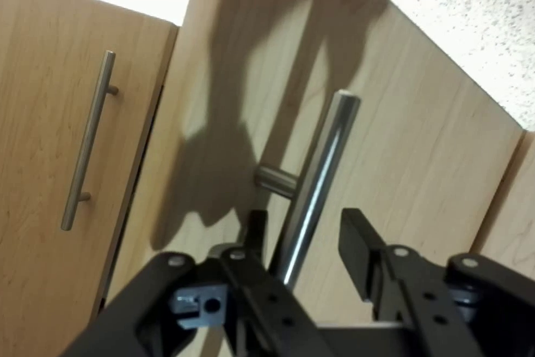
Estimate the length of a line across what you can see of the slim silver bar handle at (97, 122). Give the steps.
Physical size ≈ 19.9 cm
Edges: (71, 229), (115, 55)
Apparent size = sqrt((115 - 71)^2 + (229 - 55)^2) = 179 px
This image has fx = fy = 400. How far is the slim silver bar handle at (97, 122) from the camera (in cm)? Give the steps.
Distance from the camera = focal length * physical size / apparent size = 400 * 19.9 / 179 = 44.5 cm
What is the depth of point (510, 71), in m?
0.613
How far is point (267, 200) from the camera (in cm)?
17.5
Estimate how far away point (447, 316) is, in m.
0.090
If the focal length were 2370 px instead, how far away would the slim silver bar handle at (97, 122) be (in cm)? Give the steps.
Distance from the camera = focal length * physical size / apparent size = 2370 * 19.9 / 179 = 263.5 cm
